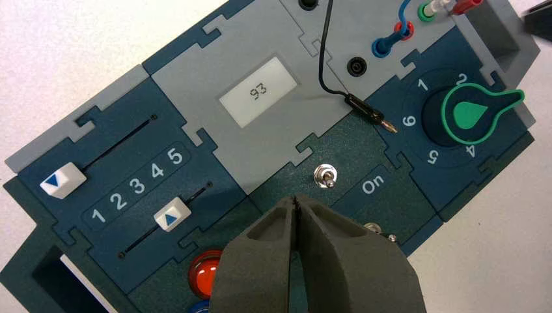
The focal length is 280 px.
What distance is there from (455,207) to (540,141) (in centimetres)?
20.7

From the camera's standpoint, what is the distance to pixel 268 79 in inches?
7.46

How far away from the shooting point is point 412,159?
0.203 meters

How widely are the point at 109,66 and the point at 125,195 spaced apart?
14.4cm

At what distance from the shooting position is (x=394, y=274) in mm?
70

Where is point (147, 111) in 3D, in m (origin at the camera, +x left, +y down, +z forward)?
(0.081, -0.029, 0.178)

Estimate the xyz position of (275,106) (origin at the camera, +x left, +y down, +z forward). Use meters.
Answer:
(0.000, -0.034, 0.190)

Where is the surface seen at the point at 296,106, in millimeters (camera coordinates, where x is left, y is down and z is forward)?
(-15, -35, 192)

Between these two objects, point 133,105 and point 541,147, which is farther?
point 541,147

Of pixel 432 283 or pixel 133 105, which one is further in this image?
pixel 432 283

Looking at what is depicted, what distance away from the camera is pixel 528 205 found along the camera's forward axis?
1.027 ft

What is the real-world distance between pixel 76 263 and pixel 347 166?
0.605ft

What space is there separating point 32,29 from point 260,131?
23.1 centimetres

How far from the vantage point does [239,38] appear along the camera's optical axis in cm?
18.6

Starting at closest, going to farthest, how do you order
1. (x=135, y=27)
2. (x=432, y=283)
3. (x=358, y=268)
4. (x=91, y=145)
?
(x=358, y=268)
(x=91, y=145)
(x=135, y=27)
(x=432, y=283)

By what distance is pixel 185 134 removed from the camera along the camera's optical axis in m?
0.181

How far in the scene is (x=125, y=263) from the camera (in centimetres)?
17.6

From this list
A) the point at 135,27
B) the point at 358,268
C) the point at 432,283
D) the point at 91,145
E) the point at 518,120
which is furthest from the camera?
the point at 432,283

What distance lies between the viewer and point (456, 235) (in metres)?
0.301

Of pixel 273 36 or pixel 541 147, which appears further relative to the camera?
pixel 541 147

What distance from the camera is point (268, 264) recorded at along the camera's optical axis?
73 mm

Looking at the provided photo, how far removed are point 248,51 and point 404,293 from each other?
0.542ft
